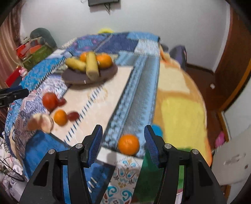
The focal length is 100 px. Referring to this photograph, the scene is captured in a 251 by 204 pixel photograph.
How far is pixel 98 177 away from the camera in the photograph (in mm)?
128

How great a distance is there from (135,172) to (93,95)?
7.92 inches

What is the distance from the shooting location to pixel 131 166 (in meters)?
0.145

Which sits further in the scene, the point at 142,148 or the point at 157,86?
the point at 157,86

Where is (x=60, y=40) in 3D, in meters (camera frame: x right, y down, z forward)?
(-1.012, -1.039, 1.098)

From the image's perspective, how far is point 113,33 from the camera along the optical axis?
55.3 centimetres

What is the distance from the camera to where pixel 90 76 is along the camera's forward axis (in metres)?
0.245

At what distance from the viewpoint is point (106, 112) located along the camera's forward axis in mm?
215

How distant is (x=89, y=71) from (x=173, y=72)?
27.4cm

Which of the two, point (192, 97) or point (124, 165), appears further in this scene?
point (192, 97)

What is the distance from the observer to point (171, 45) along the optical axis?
1135 mm

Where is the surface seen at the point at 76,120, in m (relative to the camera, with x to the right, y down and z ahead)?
(-0.102, 0.035, 0.194)

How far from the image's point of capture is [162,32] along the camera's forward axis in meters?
1.003

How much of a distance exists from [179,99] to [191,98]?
0.053m

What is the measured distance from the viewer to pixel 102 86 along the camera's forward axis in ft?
0.863

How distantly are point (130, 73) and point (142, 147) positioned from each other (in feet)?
0.718
